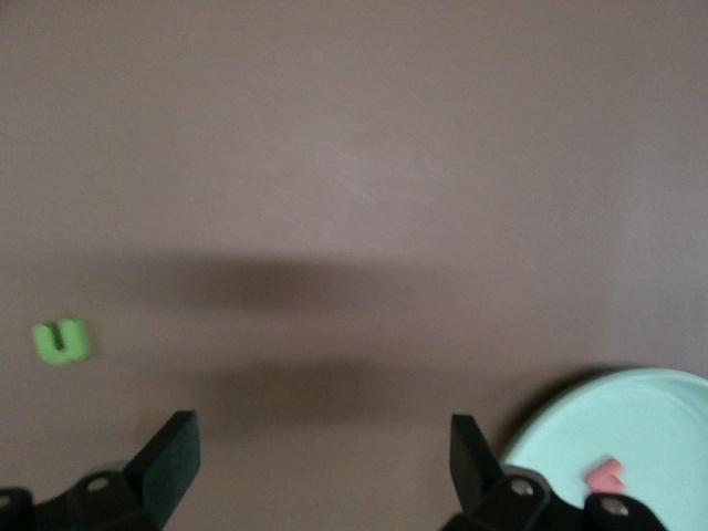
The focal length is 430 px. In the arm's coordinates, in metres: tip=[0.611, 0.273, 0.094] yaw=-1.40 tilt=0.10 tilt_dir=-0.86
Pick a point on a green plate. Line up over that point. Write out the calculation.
Green plate: pixel (643, 417)
Where the gripper would land: (323, 355)
Error right in the image ≈ 0.210 m
Error up in the image ≈ -0.051 m
Image right, in the arm's axes = (cos(yaw), sin(yaw)) = (cos(-1.40), sin(-1.40)) = (0.170, -0.985)
Image up, in the arm's axes = (-sin(yaw), cos(yaw)) = (0.985, 0.170)
Move = error right × image right + error up × image up = 0.210 × (0.170, -0.985) + (-0.051) × (0.985, 0.170) = (-0.015, -0.216) m
Goal = tip + move = (0.611, 0.273) + (-0.015, -0.216) = (0.596, 0.057) m
Distance to move = √((-0.015)² + (-0.216)²) = 0.217 m
Lined up to begin with (within 0.02 m)? 0.217 ≥ 0.02, so no
